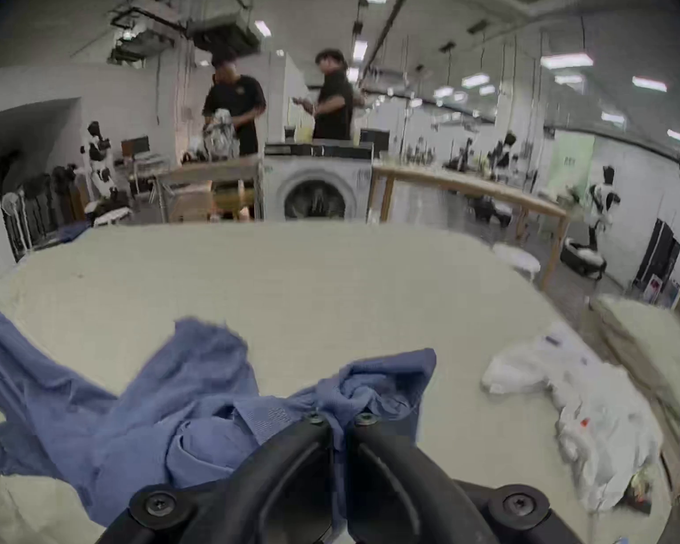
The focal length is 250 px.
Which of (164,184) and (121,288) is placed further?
(164,184)

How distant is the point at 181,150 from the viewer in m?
4.767

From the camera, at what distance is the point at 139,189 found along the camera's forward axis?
391.9 cm

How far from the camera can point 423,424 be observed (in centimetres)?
26.2

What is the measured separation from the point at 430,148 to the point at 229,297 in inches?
316.83

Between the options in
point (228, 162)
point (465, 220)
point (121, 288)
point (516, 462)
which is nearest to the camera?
point (516, 462)

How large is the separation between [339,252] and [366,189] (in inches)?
31.16

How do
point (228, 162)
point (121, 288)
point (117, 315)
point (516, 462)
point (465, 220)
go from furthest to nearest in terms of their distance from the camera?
point (465, 220) > point (228, 162) > point (121, 288) > point (117, 315) > point (516, 462)

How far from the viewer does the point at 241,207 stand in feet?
5.091

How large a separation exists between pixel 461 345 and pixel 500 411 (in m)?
0.137

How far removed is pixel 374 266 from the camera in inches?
23.99

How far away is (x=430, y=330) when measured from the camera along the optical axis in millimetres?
416

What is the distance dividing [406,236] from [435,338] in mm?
489

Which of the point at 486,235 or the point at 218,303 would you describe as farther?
the point at 486,235

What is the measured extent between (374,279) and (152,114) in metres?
6.714

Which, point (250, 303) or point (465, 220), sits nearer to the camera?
point (250, 303)

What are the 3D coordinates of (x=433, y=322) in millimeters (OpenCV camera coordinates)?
(173, 91, 439)

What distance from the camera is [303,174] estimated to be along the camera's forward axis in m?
1.282

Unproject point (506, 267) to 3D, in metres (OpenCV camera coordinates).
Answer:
(0.536, -0.025, 0.701)

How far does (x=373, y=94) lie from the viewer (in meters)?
6.290

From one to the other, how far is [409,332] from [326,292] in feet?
0.593

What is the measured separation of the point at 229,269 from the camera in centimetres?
55.0

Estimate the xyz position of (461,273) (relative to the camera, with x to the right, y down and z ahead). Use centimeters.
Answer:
(32.3, 0.0, 61.9)
